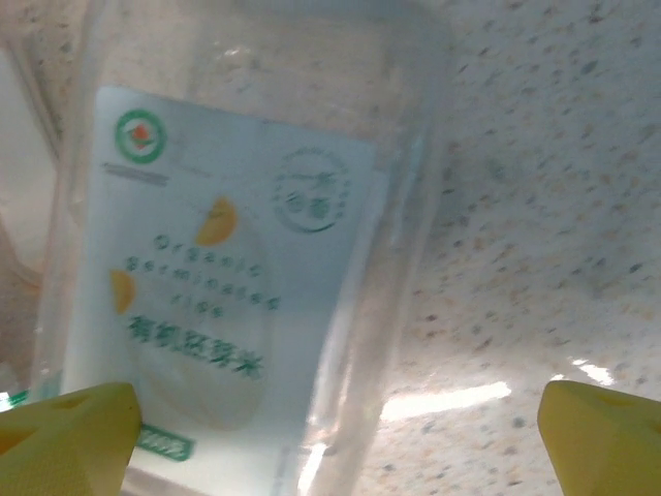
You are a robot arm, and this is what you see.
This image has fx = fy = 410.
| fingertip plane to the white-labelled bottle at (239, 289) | 0.9 centimeters. |
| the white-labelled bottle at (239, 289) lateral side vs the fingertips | Left. |
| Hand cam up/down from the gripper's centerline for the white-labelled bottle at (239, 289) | Up. |
